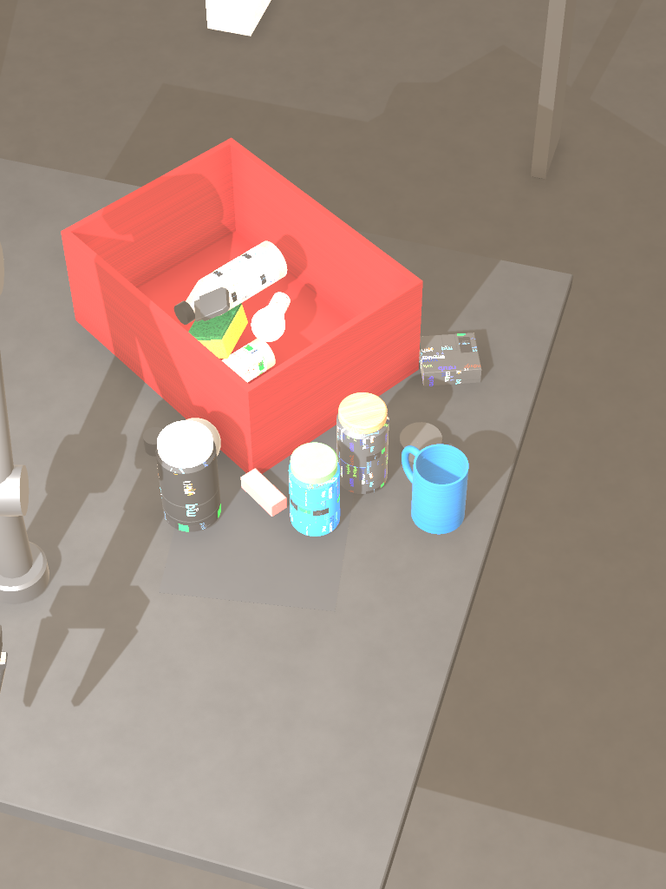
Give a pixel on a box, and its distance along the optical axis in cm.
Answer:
(449, 359), 234.4 cm

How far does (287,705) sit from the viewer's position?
201.1cm

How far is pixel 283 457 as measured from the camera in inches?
88.88

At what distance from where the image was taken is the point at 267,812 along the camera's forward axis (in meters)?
1.92

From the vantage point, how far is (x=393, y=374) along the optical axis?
7.643 feet

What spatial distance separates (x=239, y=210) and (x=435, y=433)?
0.50 meters

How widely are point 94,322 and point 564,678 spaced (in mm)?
1121

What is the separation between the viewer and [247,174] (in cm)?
243.8

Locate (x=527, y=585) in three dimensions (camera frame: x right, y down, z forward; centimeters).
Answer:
(35.9, 25.9, 312.1)

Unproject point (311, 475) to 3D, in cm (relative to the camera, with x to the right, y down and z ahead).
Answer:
(-2.6, 3.8, 208.7)

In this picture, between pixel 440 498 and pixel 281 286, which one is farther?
pixel 281 286

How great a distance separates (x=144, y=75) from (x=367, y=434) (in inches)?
88.33

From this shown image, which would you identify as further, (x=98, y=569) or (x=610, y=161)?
(x=610, y=161)

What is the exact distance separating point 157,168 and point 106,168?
0.12 meters

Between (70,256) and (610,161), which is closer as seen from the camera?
(70,256)

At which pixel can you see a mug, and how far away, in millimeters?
(437, 486), 2107 millimeters

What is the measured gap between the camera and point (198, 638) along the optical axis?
2.07 meters

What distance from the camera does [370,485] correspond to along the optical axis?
2.20 metres

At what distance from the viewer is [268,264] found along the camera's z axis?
7.676ft
